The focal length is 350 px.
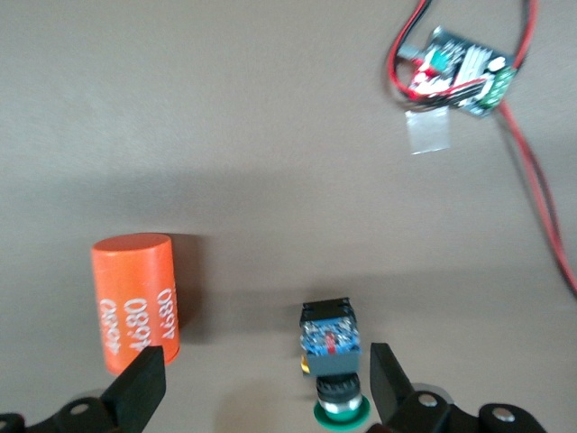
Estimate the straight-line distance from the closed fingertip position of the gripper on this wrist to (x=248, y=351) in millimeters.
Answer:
97

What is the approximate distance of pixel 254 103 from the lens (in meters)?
0.218

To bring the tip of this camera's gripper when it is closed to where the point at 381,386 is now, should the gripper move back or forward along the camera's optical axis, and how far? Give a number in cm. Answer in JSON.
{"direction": "back", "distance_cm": 3.5}

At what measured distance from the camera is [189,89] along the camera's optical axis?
219mm

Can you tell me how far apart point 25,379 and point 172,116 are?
236mm

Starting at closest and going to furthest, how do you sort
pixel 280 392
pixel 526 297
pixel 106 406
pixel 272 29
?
pixel 106 406
pixel 272 29
pixel 526 297
pixel 280 392

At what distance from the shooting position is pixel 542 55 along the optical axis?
201 mm

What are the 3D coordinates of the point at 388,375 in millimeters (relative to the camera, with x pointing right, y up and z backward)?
(34, -54, -121)

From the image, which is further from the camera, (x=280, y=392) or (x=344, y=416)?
(x=280, y=392)

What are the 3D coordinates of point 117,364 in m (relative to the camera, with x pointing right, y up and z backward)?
(-0.107, -0.089, -0.213)

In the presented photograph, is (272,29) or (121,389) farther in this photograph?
(272,29)

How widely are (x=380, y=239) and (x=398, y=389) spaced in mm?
125

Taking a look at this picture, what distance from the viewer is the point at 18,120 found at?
23.0 centimetres

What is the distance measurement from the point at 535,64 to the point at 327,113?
12.4 cm

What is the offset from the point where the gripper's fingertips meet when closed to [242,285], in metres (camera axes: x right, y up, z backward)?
(-0.023, 0.017, -0.079)

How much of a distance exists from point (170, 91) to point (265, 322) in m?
0.167

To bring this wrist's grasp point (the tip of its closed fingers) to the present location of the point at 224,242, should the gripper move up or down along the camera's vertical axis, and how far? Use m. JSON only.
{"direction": "up", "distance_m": 0.047}

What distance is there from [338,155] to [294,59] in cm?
6.4

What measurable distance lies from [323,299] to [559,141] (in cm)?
17.7

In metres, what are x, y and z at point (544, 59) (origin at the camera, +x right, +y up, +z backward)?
(0.147, 0.093, -0.202)

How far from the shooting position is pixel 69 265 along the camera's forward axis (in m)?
0.250

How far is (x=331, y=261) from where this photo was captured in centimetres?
23.5

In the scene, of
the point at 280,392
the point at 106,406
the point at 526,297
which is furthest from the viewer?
the point at 280,392

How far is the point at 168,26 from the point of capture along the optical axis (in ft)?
0.697

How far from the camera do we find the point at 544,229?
8.68 inches

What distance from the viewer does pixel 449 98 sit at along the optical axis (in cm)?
20.2
